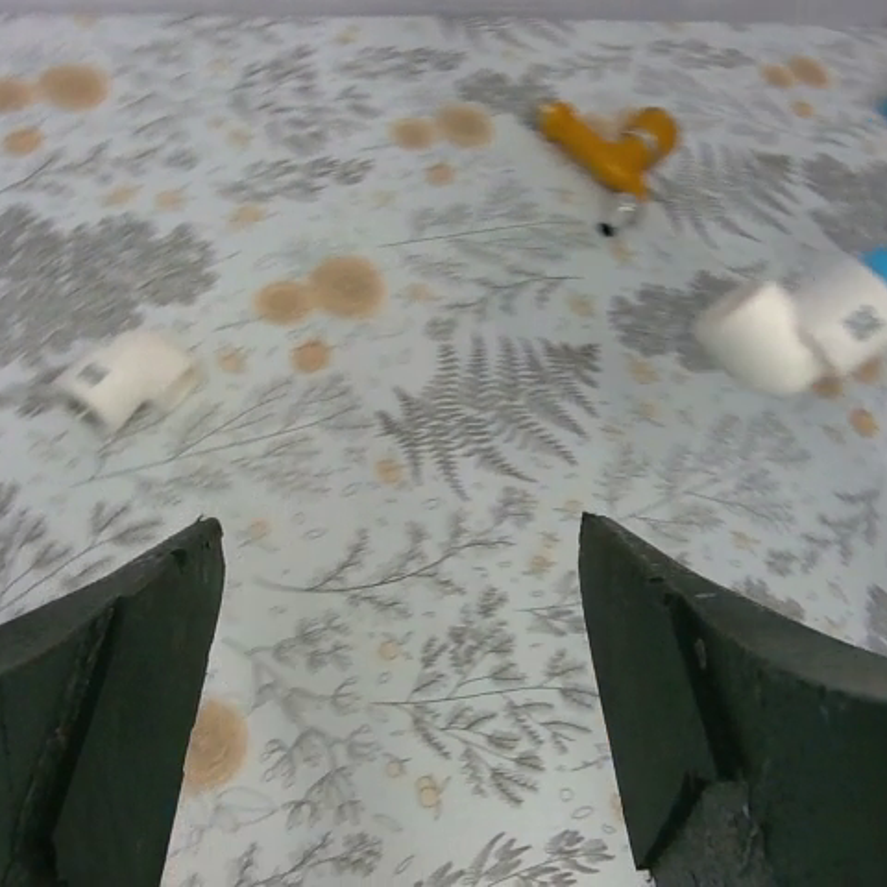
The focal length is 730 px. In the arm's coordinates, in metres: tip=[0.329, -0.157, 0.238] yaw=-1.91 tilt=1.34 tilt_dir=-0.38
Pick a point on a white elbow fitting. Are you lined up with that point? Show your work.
White elbow fitting: at (778, 340)
Spot straight below the gripper: (312, 696)
Gap right in the image ≈ 0.149 m
Gap up in the image ≈ 0.103 m
Image right, in the arm's axes = (cos(yaw), sin(yaw)) = (cos(-1.91), sin(-1.91)) = (-0.333, -0.943)
Image up, in the arm's axes = (-sin(yaw), cos(yaw)) = (0.943, -0.333)
Move = gap right × image right + gap up × image up = 0.149 × (-0.333, -0.943) + 0.103 × (0.943, -0.333) = (0.048, -0.175) m
Target = tip + move = (0.329, -0.157) + (0.048, -0.175) = (0.377, -0.332) m
Distance to move = √(0.048² + (-0.175)²) = 0.181 m
Lined up (within 0.02 m)? 0.181 ≥ 0.02, so no
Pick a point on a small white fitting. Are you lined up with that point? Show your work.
Small white fitting: at (137, 370)
Spot straight below the gripper: (312, 696)
Gap right in the image ≈ -0.097 m
Gap up in the image ≈ 0.144 m
Image right, in the arm's axes = (cos(yaw), sin(yaw)) = (cos(-1.91), sin(-1.91)) = (-0.333, -0.943)
Image up, in the arm's axes = (-sin(yaw), cos(yaw)) = (0.943, -0.333)
Move = gap right × image right + gap up × image up = -0.097 × (-0.333, -0.943) + 0.144 × (0.943, -0.333) = (0.168, 0.044) m
Target = tip + move = (0.329, -0.157) + (0.168, 0.044) = (0.497, -0.113) m
Distance to move = √(0.168² + 0.044²) = 0.174 m
Lined up (within 0.02 m)? 0.174 ≥ 0.02, so no
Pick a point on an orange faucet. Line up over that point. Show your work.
Orange faucet: at (618, 165)
Spot straight below the gripper: (312, 696)
Gap right in the image ≈ 0.189 m
Gap up in the image ≈ 0.354 m
Image right, in the arm's axes = (cos(yaw), sin(yaw)) = (cos(-1.91), sin(-1.91)) = (-0.333, -0.943)
Image up, in the arm's axes = (-sin(yaw), cos(yaw)) = (0.943, -0.333)
Move = gap right × image right + gap up × image up = 0.189 × (-0.333, -0.943) + 0.354 × (0.943, -0.333) = (0.271, -0.296) m
Target = tip + move = (0.329, -0.157) + (0.271, -0.296) = (0.600, -0.453) m
Distance to move = √(0.271² + (-0.296)²) = 0.401 m
Lined up before the move (within 0.02 m)? 0.401 ≥ 0.02, so no
